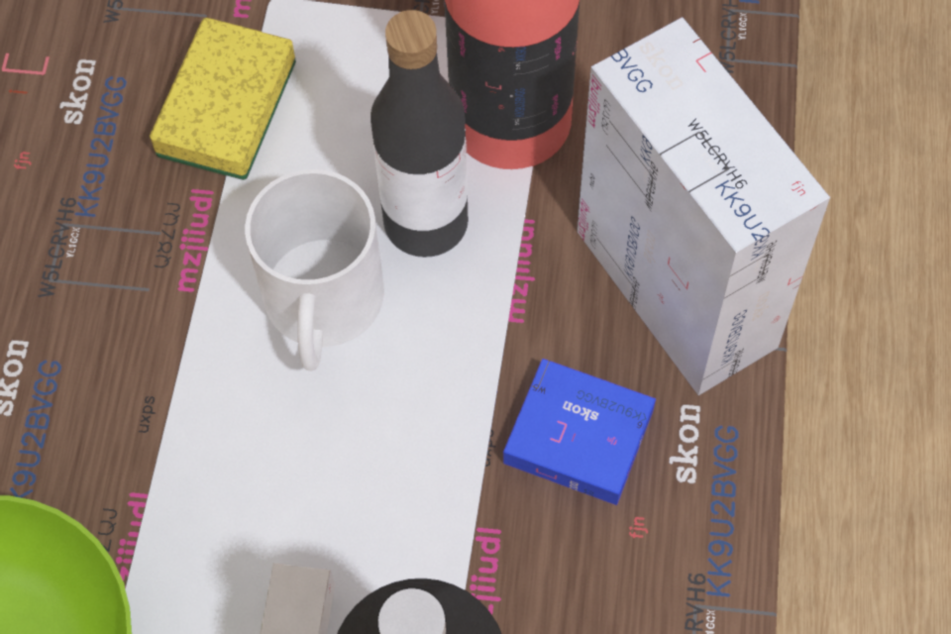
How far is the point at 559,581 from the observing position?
112.9cm

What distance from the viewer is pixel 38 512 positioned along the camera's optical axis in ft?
3.566

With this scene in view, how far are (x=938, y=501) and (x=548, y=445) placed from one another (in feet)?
2.725

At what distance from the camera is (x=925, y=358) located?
1.911m

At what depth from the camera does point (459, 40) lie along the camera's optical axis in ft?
3.733

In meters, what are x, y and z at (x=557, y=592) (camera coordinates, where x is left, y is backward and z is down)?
(-0.052, -1.125, 0.176)

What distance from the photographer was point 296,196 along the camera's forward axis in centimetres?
116.8

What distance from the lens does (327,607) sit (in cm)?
110.2

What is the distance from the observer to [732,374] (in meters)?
1.187

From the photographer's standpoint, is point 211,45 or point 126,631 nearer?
point 126,631

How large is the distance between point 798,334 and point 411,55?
99.5cm

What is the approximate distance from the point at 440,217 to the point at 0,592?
374mm

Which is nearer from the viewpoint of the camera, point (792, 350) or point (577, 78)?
point (577, 78)

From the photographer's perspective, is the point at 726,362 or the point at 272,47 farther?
the point at 272,47

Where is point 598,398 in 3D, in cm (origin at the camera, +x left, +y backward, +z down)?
(-8.1, -115.7, 5.4)

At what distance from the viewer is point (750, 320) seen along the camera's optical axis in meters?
1.111

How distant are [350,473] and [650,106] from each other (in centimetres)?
31.8
